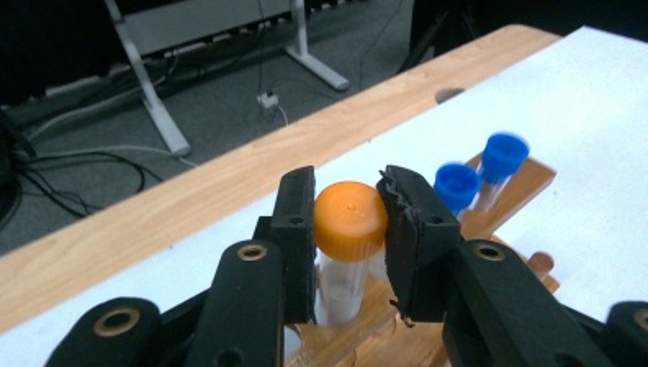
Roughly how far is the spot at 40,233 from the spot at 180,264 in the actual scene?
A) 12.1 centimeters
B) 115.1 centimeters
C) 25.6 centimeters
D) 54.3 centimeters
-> B) 115.1 centimeters
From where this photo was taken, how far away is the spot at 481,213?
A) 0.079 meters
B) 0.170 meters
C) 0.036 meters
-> B) 0.170 meters
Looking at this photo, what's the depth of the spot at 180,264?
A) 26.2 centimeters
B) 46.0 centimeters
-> A) 26.2 centimeters
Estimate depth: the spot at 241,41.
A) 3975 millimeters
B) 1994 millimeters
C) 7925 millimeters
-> B) 1994 millimeters
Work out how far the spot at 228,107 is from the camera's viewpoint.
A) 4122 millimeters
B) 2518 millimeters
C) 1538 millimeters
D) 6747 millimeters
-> C) 1538 millimeters
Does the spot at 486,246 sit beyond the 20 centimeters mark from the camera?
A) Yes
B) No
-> B) No
